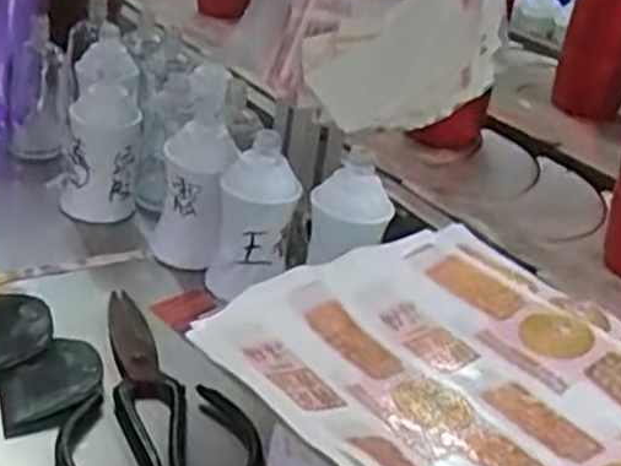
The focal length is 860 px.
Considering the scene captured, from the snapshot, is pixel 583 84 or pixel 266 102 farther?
pixel 583 84

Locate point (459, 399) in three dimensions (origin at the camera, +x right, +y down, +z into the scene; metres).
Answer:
(0.078, 0.087, 0.463)

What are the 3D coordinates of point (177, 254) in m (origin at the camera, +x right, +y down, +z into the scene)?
(-0.099, 0.016, 0.635)

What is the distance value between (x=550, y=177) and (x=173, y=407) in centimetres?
46.4

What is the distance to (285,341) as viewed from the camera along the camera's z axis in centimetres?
47.2

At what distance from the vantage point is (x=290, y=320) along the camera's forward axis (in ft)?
1.593

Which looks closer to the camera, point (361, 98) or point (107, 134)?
point (361, 98)

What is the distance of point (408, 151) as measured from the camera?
0.839 m

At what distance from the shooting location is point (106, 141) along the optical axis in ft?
2.123

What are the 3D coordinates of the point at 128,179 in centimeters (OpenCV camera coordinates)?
(-14.7, -4.3, 68.4)

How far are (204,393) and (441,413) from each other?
0.141m

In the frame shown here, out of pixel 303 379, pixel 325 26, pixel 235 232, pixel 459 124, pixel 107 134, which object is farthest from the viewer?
pixel 459 124

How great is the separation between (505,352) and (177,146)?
0.869 ft

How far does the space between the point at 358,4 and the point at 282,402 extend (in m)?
0.248

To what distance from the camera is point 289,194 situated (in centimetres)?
57.6

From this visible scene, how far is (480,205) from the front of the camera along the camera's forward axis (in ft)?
2.484

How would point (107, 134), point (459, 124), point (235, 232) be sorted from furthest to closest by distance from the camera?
point (459, 124), point (107, 134), point (235, 232)

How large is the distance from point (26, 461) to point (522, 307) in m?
0.295

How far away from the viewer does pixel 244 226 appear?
1.891ft

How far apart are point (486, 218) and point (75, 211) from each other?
337 millimetres

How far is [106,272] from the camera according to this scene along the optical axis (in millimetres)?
608

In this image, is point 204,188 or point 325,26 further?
point 204,188

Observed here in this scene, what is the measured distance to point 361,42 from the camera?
52.0 centimetres
